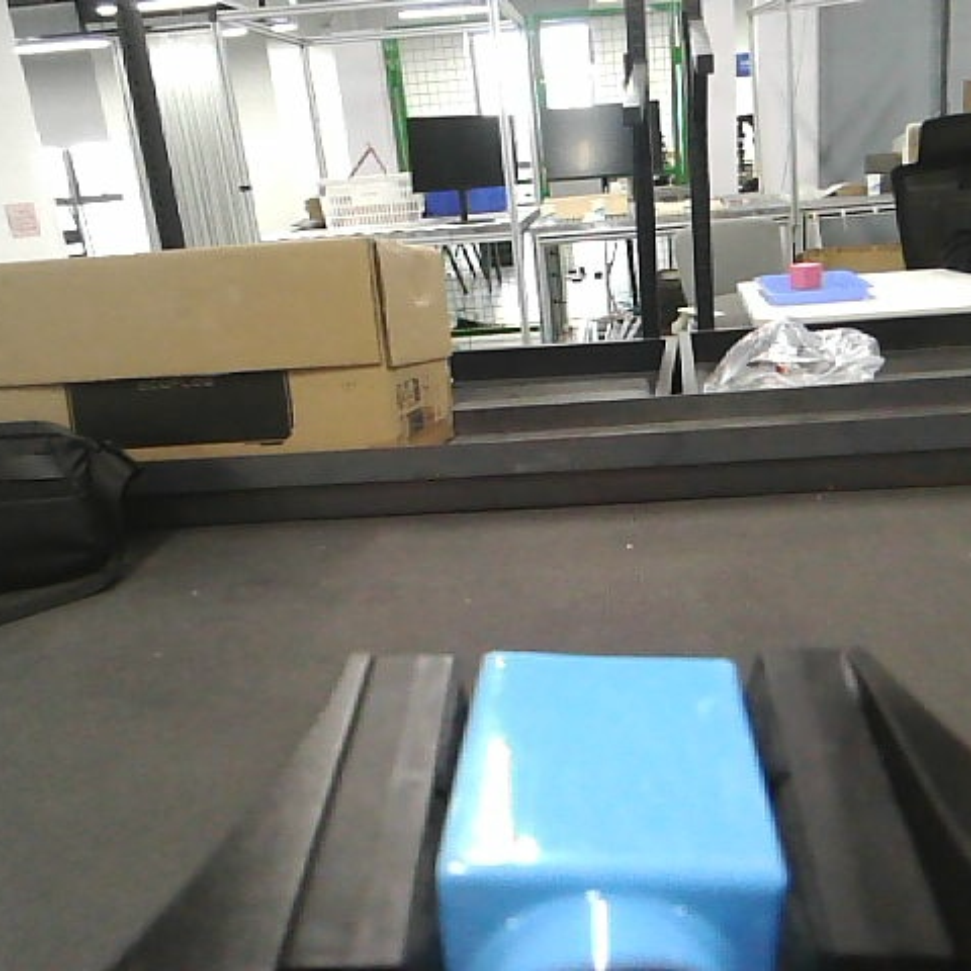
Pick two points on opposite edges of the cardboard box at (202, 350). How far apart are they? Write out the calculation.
Actual span ≈ 21.0 cm
Endpoints: (197, 249), (209, 455)
Apparent span = √((209 - 197)² + (455 - 249)²) = 206 px
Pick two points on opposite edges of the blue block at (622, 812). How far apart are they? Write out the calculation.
Actual span ≈ 2.6 cm
Endpoints: (450, 812), (769, 812)
Apparent span = 769 - 450 = 319 px
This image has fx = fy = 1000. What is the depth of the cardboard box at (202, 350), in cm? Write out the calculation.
Distance = focal length · actual span / apparent span = 1000 · 21.0 / 206 = 101.9 cm
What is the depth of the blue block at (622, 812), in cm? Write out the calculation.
Distance = focal length · actual span / apparent span = 1000 · 2.6 / 319 = 8.2 cm
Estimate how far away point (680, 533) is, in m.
0.933
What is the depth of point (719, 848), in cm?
7.8
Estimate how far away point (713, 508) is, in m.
0.980
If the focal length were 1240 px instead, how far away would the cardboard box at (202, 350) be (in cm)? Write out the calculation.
Distance = focal length · actual span / apparent span = 1240 · 21.0 / 206 = 126.4 cm
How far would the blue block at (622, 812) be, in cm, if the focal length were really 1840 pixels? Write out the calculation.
Distance = focal length · actual span / apparent span = 1840 · 2.6 / 319 = 15.0 cm
